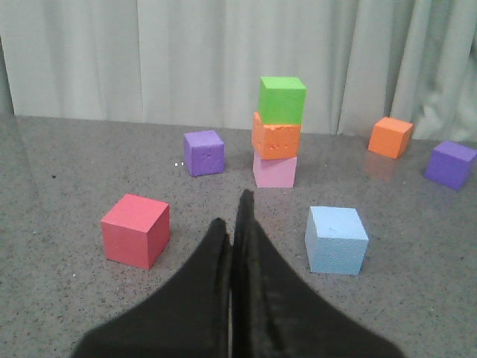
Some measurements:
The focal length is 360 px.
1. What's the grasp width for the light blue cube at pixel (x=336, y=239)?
0.084 m.
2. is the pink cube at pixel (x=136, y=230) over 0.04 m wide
Yes.
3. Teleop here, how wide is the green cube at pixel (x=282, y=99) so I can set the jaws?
0.070 m.
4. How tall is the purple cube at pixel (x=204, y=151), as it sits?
0.062 m.
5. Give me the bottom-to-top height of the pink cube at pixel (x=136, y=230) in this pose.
0.062 m.
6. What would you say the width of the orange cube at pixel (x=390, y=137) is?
0.076 m.
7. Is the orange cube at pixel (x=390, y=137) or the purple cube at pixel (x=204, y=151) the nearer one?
The purple cube.
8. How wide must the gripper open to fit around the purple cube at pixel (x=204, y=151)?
0.072 m.
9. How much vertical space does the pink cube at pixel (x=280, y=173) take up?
0.054 m.
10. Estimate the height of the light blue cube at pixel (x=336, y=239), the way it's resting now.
0.060 m.
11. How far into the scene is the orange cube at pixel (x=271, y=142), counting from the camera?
0.571 m.
